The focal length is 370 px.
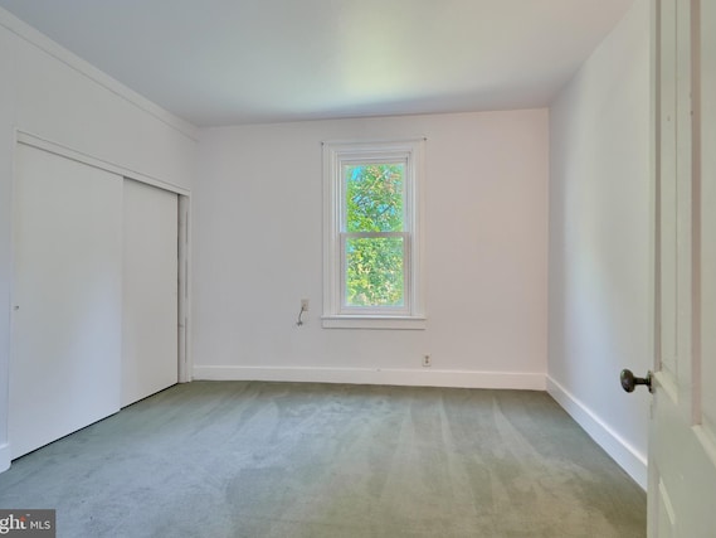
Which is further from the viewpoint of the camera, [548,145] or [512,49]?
[548,145]

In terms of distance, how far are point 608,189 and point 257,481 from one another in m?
2.66

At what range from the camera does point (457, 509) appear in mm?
1728

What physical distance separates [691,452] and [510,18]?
7.62 ft

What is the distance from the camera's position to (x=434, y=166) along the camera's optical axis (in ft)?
11.5

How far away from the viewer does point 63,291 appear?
257cm

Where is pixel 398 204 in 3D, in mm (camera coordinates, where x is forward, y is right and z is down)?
(3634, 403, -633)

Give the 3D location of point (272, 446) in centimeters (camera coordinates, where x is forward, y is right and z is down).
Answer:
(239, -54, 113)

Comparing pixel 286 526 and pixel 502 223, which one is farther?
pixel 502 223

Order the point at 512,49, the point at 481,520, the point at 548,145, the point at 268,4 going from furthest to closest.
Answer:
1. the point at 548,145
2. the point at 512,49
3. the point at 268,4
4. the point at 481,520

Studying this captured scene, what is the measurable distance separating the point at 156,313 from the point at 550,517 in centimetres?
335

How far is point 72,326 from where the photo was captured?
8.63 ft

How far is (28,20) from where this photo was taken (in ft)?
7.29

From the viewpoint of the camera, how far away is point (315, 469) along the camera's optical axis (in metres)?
2.10

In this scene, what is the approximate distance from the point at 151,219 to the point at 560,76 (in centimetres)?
361

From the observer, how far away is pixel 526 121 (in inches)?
132

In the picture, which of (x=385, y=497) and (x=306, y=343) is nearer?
(x=385, y=497)

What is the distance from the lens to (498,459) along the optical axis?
7.11ft

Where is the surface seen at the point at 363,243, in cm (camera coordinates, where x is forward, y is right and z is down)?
(370, 6, -25)

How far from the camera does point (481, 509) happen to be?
1.73 m

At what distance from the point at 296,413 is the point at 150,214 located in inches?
85.8

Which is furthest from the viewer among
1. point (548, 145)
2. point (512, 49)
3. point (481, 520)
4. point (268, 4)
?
point (548, 145)

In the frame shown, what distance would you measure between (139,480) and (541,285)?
3.31 m
